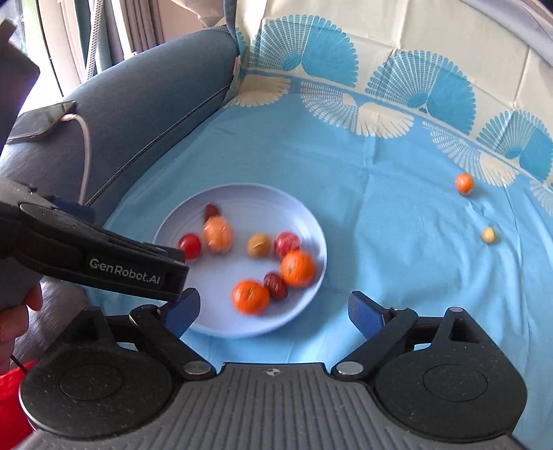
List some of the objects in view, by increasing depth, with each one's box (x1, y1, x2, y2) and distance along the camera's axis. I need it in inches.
orange fruit: [231, 280, 271, 315], 9.5 in
red round fruit: [263, 272, 288, 301], 10.1 in
orange fruit: [280, 250, 316, 288], 10.2 in
red round fruit: [178, 233, 201, 262], 10.9 in
orange fruit: [203, 216, 233, 253], 11.1 in
red round fruit: [274, 232, 301, 259], 11.2 in
yellow-brown round fruit: [246, 233, 272, 258], 11.4 in
yellow-brown round fruit: [481, 227, 496, 244], 11.9 in
dark red date: [204, 204, 221, 223], 12.5 in
grey sofa armrest: [0, 28, 238, 224], 12.9 in
white round plate: [154, 184, 327, 338], 13.0 in
orange fruit: [455, 173, 474, 195], 13.8 in

